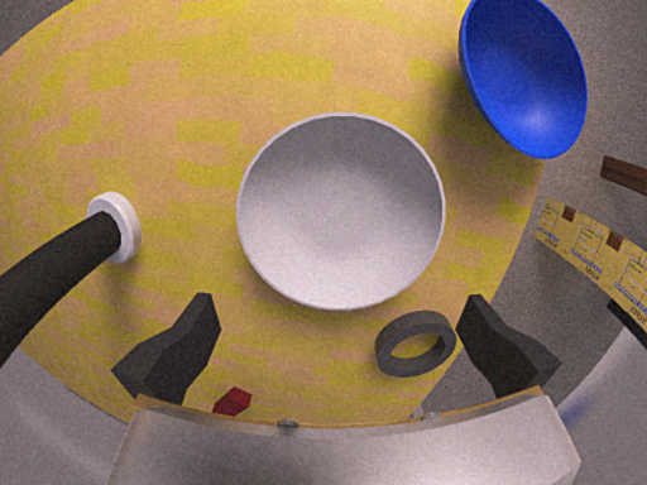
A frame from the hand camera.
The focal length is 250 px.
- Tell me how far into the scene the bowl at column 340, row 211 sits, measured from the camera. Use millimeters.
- 235 millimeters
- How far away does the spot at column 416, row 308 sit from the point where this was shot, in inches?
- 11.3 inches
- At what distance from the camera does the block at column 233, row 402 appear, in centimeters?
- 35.0 centimeters
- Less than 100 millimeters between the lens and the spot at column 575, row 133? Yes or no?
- No
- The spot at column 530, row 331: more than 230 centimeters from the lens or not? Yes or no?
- No
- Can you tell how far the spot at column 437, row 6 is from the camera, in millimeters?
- 148 millimeters
